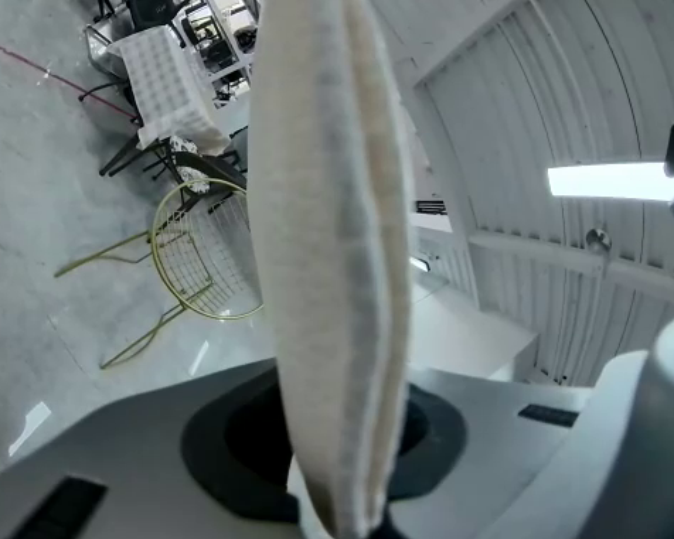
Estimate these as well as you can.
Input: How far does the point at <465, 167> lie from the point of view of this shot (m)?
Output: I'd say 2.081 m.
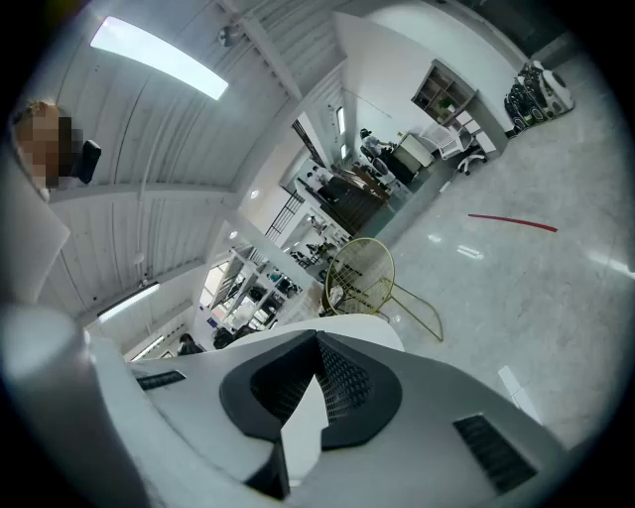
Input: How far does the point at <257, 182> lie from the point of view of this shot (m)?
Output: I'd say 6.625 m.
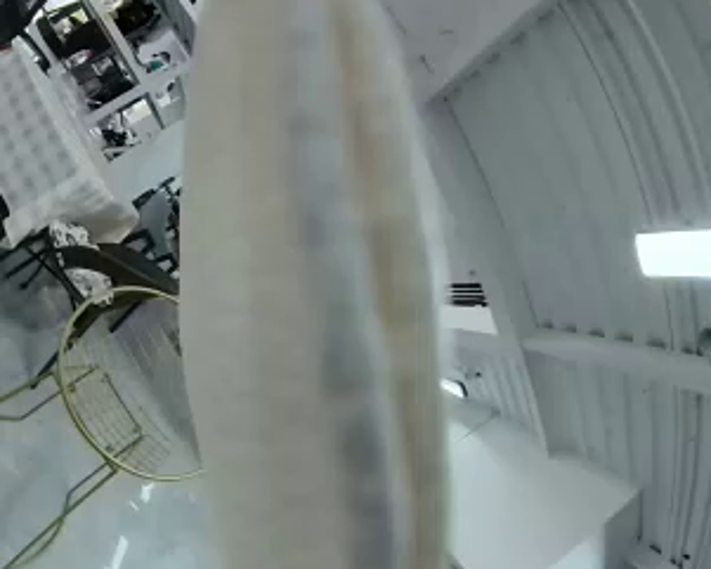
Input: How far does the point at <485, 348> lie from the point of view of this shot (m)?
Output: I'd say 3.214 m.
